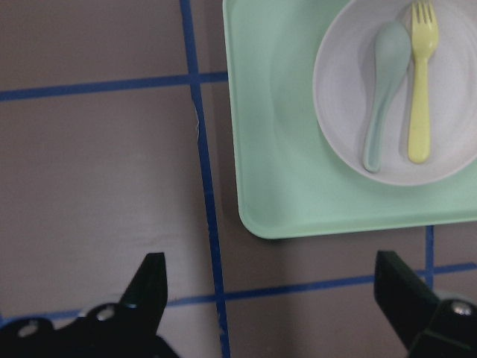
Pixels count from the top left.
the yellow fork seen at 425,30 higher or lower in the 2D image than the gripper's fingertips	higher
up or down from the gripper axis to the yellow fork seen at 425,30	up
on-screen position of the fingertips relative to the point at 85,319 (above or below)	above
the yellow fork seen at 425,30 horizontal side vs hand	right
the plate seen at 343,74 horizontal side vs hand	right
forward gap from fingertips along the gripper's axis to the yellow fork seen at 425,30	20.3 centimetres
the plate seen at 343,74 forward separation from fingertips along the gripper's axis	20.9 centimetres
